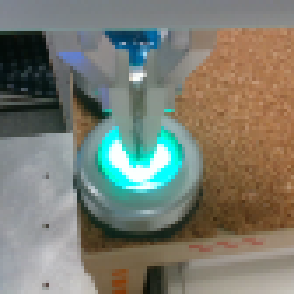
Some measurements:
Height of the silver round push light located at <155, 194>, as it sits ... 4.0 centimeters
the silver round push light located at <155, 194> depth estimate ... 17.7 centimeters
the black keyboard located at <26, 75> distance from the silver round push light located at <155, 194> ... 151.6 centimeters
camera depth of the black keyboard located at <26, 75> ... 156.1 centimeters
